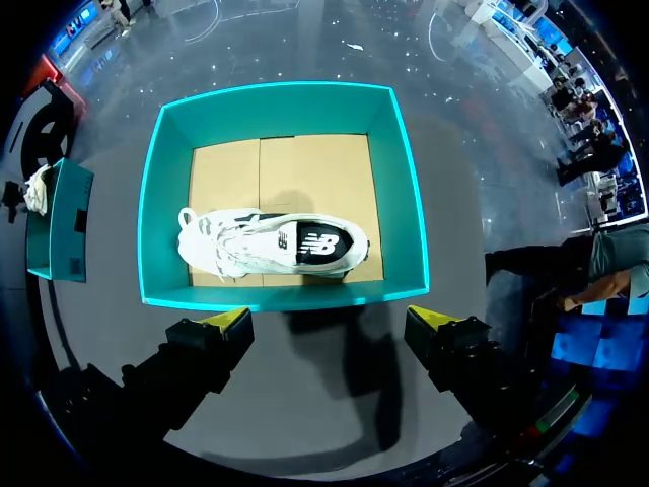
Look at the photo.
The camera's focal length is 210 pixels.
Looking at this photo, would you say the white shoe at (274, 245) is nearer to the camera than point (452, 175)? Reply YES or NO. -> YES
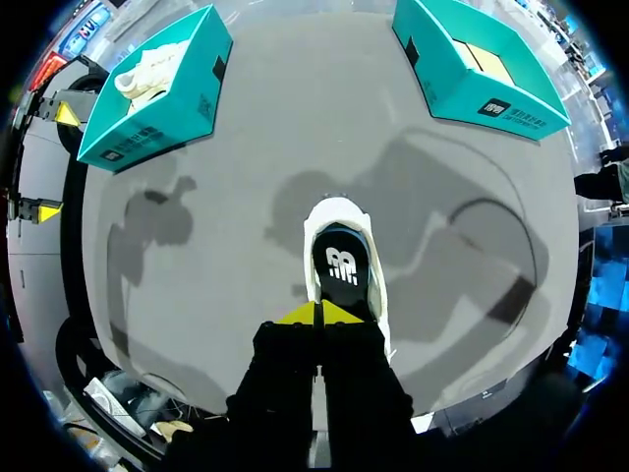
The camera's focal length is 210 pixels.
Looking at this photo, would you say point (465, 265) is nearer to the camera than point (182, 74)? Reply YES or NO. -> NO
